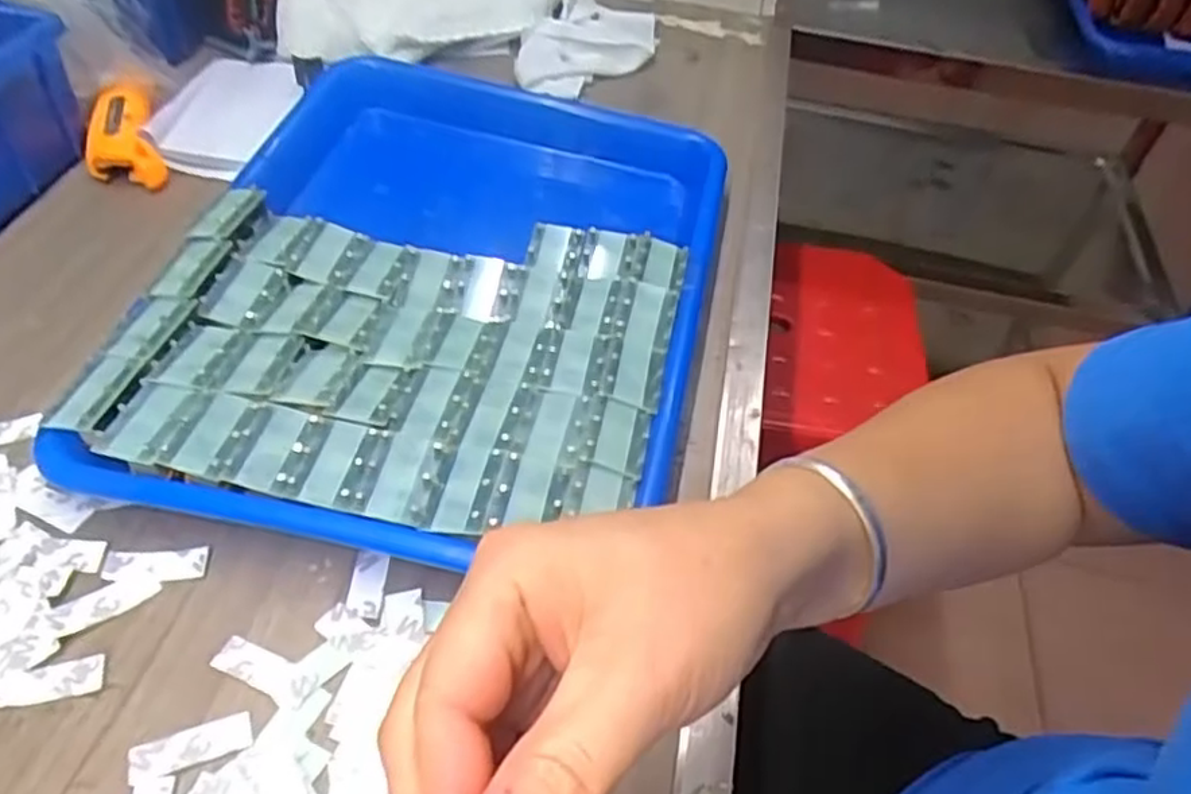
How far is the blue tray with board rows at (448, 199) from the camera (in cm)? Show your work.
Endpoints: (36, 462), (724, 156)
True size: about 37.5 cm
Size in pixels = sqrt((724 - 36)^2 + (462 - 156)^2) = 753 px
Focal length: about 800 px
Distance = focal length * true size / size in pixels = 800 * 37.5 / 753 = 39.8 cm
